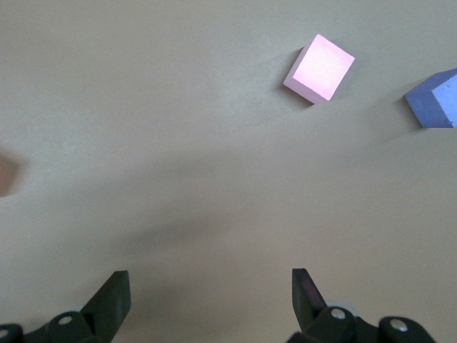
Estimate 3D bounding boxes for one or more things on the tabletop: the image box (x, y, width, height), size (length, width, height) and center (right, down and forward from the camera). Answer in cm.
1. pink cube: [283, 34, 72, 70], [7.0, 6.4, 5.8], [11.8, -13.8, 38.5] cm

